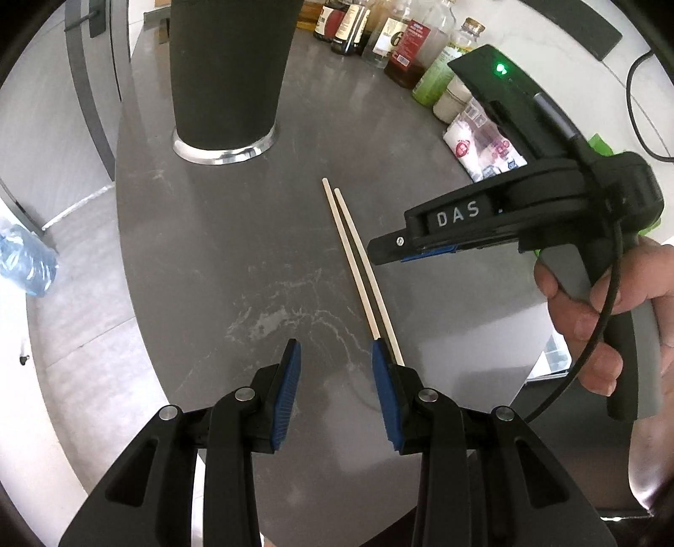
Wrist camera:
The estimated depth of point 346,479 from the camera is 0.151 m.
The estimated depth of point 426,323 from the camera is 0.216 m.
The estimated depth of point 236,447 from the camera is 0.055 m.
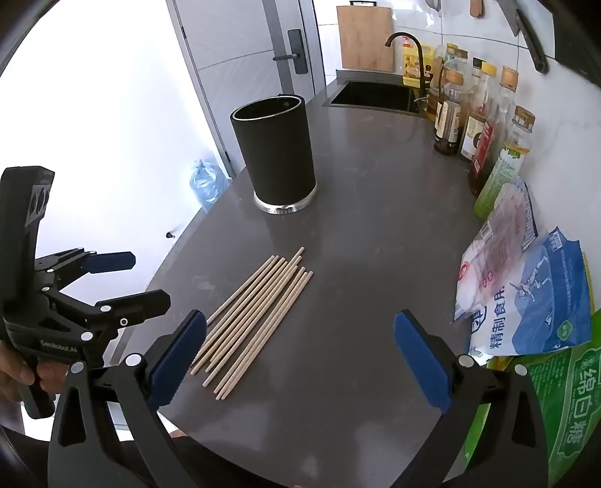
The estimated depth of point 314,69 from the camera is 0.963 m.
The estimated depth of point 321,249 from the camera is 0.320 m.
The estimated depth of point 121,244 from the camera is 1.122 m.
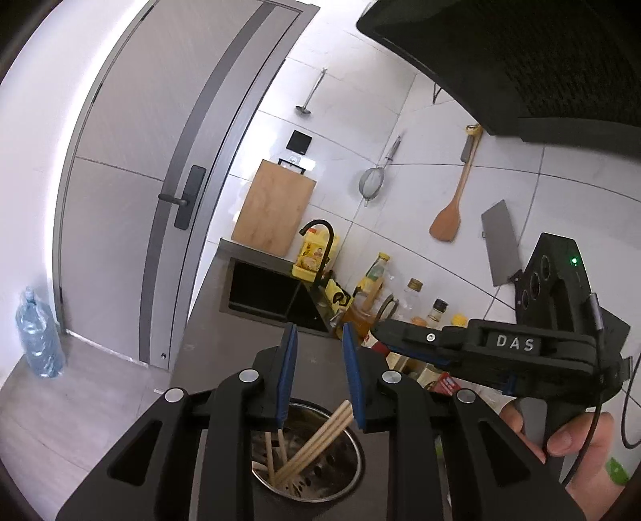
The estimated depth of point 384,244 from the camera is 0.864 m.
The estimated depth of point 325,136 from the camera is 0.973 m.
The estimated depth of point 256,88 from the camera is 0.826 m.
